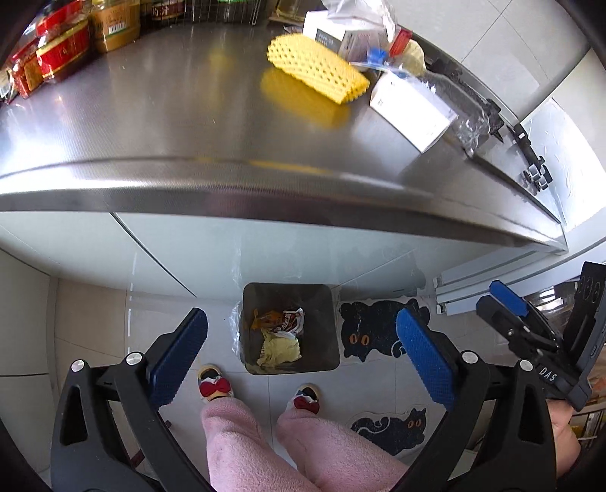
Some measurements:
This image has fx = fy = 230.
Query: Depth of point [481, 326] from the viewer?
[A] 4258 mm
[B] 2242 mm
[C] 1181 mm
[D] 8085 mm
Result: [C] 1181 mm
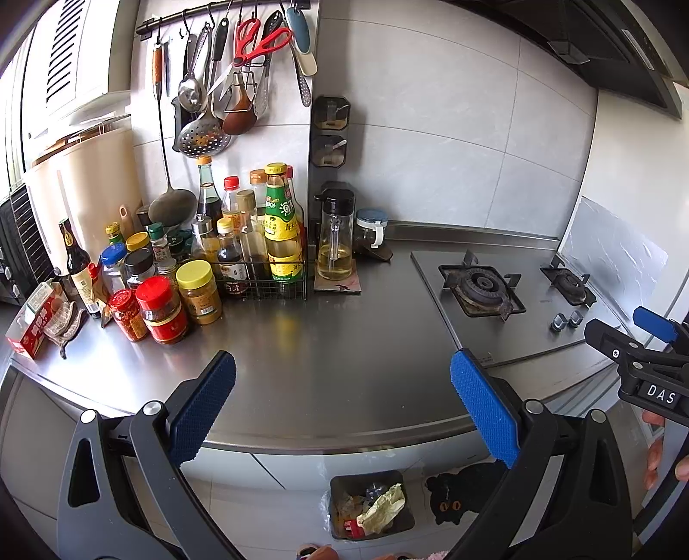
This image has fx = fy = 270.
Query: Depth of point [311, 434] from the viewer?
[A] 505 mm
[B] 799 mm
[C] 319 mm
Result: [C] 319 mm
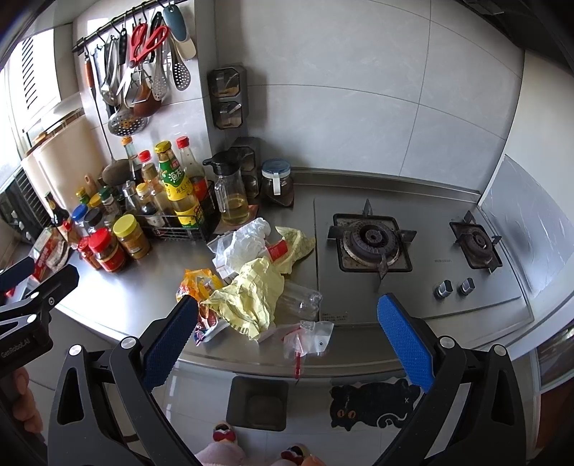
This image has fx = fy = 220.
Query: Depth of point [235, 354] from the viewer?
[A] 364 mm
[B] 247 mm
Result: [A] 364 mm
